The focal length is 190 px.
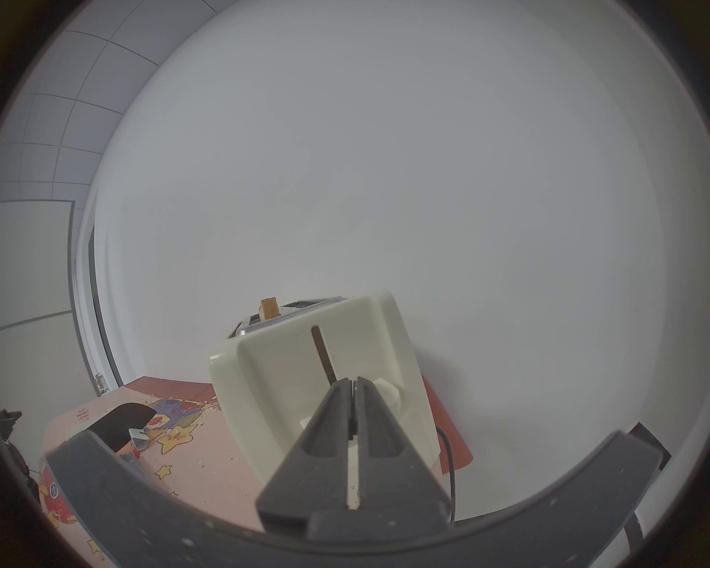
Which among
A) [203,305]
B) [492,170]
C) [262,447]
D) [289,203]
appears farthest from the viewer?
[203,305]

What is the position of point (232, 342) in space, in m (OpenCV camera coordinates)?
(-0.054, 0.026, 0.074)

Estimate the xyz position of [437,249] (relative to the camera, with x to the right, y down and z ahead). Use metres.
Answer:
(0.122, -0.049, 0.268)

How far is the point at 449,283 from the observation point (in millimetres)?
269

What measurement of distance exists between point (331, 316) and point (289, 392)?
4.3 cm

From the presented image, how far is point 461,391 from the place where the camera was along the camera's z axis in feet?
0.902

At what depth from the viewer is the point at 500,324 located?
0.254 m

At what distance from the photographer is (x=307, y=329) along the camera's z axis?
0.293 feet

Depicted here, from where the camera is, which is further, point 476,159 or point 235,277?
point 235,277

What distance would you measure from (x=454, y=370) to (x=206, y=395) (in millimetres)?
540

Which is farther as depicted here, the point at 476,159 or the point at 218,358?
the point at 476,159

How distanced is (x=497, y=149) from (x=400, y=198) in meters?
0.188

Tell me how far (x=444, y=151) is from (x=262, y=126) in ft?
1.187

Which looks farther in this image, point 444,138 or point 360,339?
point 444,138

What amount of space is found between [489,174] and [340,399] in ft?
1.133

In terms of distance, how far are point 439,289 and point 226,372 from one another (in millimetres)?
275

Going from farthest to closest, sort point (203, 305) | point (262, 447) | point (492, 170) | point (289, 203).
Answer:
point (203, 305), point (289, 203), point (492, 170), point (262, 447)

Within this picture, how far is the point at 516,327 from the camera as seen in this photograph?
0.809ft

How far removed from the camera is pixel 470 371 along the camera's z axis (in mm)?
270

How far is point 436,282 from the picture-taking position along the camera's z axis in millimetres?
273

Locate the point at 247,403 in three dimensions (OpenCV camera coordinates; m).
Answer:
(-0.047, 0.053, 0.069)

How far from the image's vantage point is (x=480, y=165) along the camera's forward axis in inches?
9.32

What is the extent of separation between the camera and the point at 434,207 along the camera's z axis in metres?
0.262
